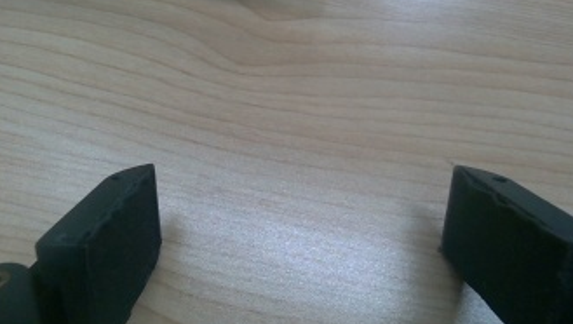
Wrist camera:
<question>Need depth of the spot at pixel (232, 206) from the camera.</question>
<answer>~10.8 cm</answer>
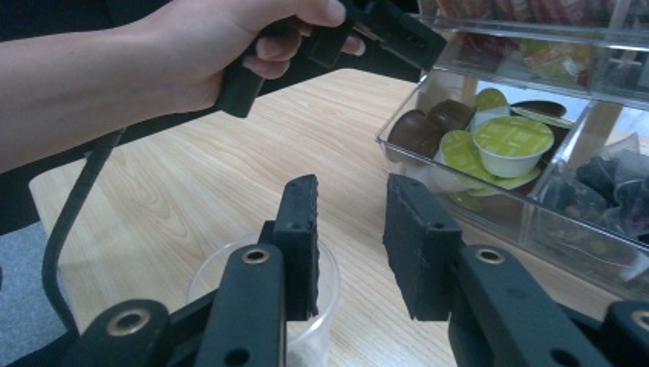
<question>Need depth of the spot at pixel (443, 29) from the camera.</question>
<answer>~27.1 cm</answer>
